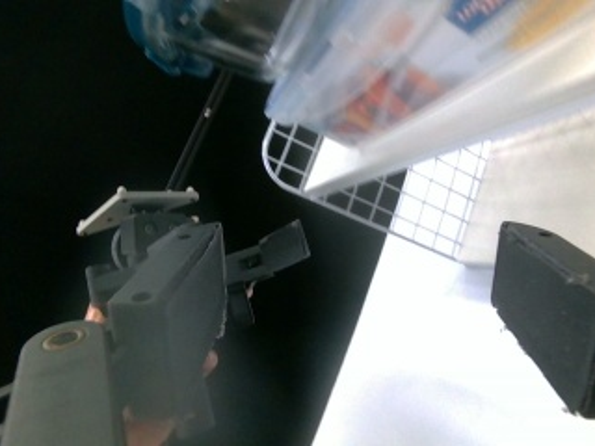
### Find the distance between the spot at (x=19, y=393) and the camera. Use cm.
5.6

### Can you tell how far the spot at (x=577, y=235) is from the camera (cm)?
29.8

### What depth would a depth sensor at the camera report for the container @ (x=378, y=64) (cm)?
16.5

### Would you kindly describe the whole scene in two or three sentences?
The view is tilted, with a very bright white surface on the right and a dark area on the left. A white wire grid and some blurry, clear-looking packaging with colourful contents are near the top. Dark grey mechanical parts stand out on the left, with part of a hand visible behind them, and another dark block is at the right edge.

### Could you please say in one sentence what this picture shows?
A tilted close-up view shows dark gripper parts near a bright white surface, with a white wire grid and blurry, colourful packaged items above.

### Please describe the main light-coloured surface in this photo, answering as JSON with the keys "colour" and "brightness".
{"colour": "white", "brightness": "very bright"}

